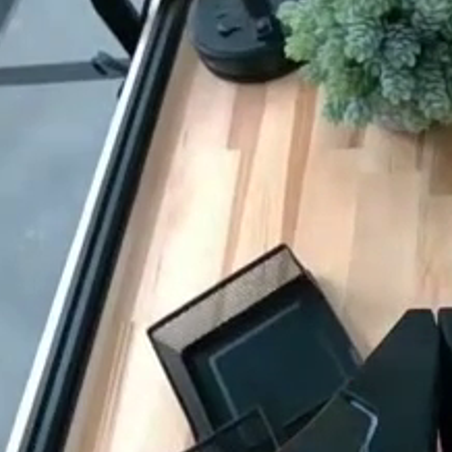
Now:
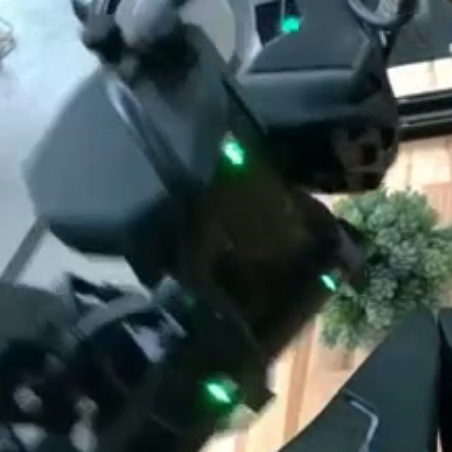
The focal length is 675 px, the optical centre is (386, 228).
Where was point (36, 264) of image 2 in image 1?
[21, 12]
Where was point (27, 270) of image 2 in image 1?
[13, 19]
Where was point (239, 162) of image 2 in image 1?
moved
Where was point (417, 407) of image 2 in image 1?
on the gripper
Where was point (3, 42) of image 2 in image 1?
out of view
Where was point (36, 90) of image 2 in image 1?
out of view
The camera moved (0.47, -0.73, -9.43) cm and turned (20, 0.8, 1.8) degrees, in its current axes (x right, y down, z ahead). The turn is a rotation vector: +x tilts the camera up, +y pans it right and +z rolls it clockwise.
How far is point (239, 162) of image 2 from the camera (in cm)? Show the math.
Same point in image 1: it moved, so can't triangulate
Depth by eye: about 21.6 cm
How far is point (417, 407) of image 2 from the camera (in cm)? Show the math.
Same point in image 1: it moves with the camera, so can't triangulate
Depth by eye: about 7.1 cm
